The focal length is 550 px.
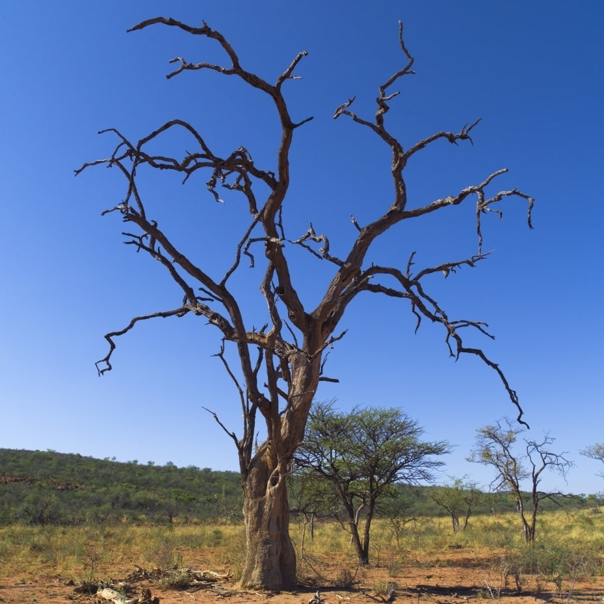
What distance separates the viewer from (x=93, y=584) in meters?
8.26

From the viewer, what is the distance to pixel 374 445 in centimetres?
1550

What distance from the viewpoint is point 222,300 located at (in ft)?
30.7

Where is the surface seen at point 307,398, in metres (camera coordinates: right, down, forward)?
(0.09, 1.54, 8.70)

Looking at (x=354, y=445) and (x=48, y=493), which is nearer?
(x=354, y=445)

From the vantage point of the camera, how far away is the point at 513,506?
45557mm

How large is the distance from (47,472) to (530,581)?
102 feet

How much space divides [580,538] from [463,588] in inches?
499

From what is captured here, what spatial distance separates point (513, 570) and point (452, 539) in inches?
434

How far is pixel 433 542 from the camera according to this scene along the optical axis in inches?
764

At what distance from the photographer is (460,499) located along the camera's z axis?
28305 millimetres

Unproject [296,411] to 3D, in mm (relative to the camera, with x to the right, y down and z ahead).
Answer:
(-80, 1725, 8659)

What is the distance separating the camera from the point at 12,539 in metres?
14.7

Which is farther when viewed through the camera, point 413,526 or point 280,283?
point 413,526

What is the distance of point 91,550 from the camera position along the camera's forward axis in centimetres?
1437

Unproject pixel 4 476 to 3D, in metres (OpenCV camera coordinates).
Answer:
(-16.83, 9.85, 31.23)

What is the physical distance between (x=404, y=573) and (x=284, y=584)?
4.86 m

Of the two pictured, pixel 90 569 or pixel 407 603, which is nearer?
pixel 407 603

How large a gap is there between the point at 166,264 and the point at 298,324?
240 centimetres

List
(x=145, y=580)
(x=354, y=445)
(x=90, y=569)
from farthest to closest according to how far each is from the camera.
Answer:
1. (x=354, y=445)
2. (x=90, y=569)
3. (x=145, y=580)

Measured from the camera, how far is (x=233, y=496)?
32.3m

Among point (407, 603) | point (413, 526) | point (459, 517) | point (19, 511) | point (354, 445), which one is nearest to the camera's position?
point (407, 603)

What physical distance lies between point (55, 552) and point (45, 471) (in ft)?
77.0
